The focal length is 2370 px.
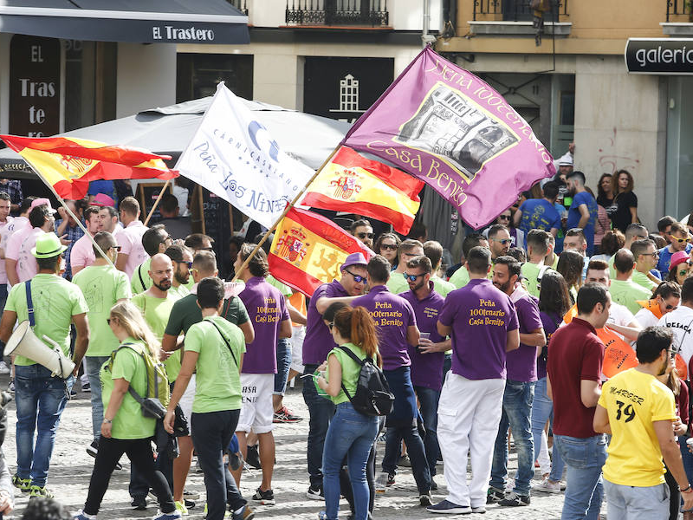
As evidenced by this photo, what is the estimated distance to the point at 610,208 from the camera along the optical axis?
127ft

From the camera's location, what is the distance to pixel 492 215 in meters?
16.6

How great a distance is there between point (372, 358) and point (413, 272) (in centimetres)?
265

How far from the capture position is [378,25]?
5747cm

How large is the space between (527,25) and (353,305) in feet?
103

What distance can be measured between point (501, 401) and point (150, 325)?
8.62ft

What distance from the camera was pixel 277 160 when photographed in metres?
19.0

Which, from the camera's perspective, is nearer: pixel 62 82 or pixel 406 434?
pixel 406 434

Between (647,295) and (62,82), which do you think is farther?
(62,82)

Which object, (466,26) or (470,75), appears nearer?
(470,75)

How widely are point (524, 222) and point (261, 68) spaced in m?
26.8

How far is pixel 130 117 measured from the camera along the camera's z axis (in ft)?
102

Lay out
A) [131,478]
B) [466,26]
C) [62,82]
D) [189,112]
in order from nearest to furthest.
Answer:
[131,478]
[189,112]
[62,82]
[466,26]

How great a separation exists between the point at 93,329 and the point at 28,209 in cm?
753

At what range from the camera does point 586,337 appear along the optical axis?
1426 cm

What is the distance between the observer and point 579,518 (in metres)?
14.4

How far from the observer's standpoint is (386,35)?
57255 mm

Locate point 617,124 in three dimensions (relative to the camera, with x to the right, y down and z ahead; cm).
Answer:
(536, -268, 4684)

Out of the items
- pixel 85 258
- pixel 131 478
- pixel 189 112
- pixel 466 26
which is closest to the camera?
pixel 131 478

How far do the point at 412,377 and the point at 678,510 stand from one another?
3.26 metres

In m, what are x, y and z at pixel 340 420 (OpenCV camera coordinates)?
(-0.04, 1.04, 15.35)

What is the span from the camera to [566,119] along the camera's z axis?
160 ft

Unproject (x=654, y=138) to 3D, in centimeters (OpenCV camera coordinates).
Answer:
(599, -237, 4606)
